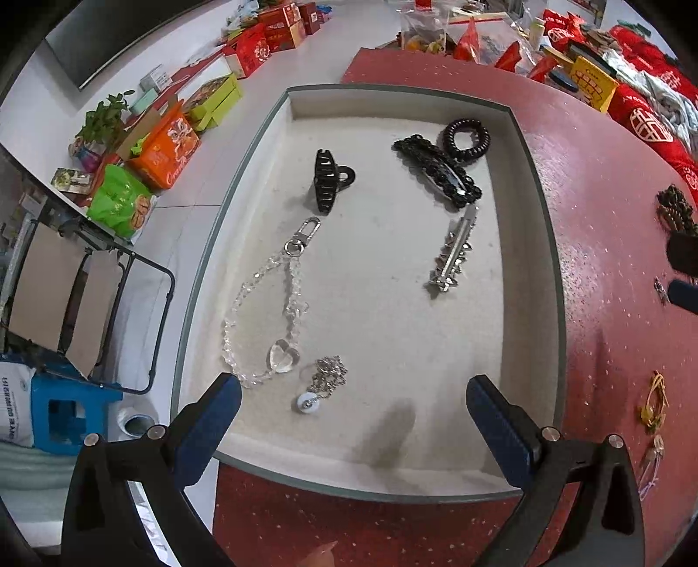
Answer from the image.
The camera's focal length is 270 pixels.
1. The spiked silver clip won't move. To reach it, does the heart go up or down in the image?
Up
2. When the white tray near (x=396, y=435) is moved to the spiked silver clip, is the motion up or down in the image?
Up
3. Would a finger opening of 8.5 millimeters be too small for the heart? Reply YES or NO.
YES
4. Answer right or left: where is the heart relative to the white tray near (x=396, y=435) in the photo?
Left
